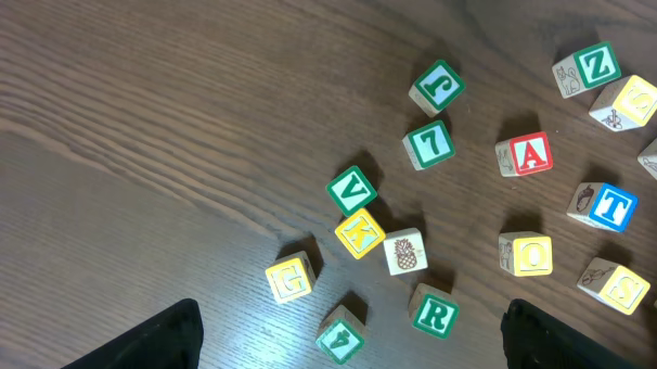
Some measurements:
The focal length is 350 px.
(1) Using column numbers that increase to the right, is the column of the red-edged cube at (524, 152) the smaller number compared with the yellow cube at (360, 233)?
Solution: No
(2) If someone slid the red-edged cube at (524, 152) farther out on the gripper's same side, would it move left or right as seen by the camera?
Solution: Right
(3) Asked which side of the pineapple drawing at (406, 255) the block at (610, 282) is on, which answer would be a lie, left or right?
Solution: Left
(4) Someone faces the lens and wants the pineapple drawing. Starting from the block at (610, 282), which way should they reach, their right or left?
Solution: Right
